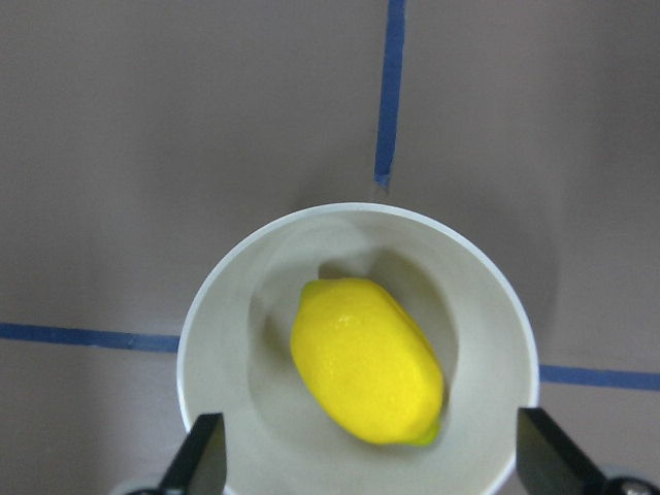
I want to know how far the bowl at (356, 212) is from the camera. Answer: 194 mm from the camera.
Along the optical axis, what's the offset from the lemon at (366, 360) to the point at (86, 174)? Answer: The point at (86, 174) sits 59 mm further back.
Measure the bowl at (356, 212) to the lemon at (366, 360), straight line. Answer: That's roughly 66 mm.
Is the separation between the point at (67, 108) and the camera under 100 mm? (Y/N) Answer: N
